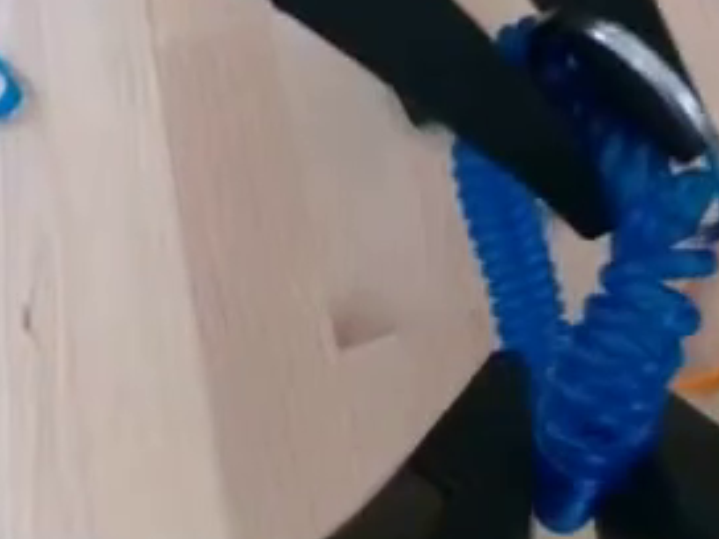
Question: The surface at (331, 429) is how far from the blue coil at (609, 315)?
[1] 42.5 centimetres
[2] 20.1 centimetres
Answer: [2]

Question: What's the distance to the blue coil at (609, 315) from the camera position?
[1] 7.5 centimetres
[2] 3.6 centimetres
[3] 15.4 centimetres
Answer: [1]

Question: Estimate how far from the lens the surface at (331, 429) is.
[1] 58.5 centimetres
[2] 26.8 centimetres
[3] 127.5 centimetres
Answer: [2]

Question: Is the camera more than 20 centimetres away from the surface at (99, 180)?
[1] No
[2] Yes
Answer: [2]

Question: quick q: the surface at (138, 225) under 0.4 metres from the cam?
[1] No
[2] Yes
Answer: [2]

